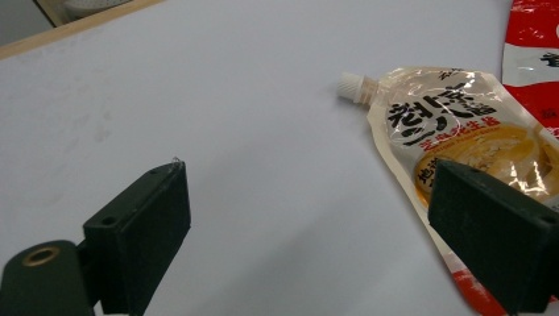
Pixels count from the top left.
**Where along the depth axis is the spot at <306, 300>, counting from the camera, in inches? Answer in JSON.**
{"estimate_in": 6.3}

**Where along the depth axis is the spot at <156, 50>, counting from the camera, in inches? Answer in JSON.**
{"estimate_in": 14.9}

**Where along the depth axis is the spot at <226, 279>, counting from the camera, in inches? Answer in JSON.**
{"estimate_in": 6.3}

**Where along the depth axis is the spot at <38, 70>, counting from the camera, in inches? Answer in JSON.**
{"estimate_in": 11.2}

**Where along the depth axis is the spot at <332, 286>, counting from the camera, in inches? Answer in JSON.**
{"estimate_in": 6.7}

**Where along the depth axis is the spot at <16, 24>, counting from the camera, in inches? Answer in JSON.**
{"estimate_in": 40.0}

